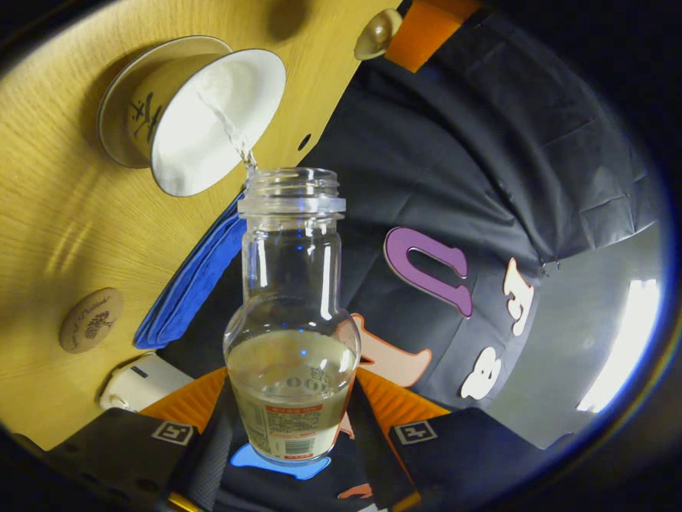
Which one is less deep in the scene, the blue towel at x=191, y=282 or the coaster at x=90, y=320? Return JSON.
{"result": "coaster"}
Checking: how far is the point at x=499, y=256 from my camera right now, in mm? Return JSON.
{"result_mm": 888}
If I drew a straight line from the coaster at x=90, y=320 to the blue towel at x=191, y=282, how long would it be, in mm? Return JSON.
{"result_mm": 226}
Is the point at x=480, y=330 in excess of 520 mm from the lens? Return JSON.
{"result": true}
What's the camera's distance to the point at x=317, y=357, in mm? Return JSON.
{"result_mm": 89}
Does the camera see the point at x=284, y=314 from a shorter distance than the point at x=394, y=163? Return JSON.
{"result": true}
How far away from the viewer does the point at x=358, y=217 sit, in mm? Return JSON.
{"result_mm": 702}
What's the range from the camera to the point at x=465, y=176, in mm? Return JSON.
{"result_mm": 713}
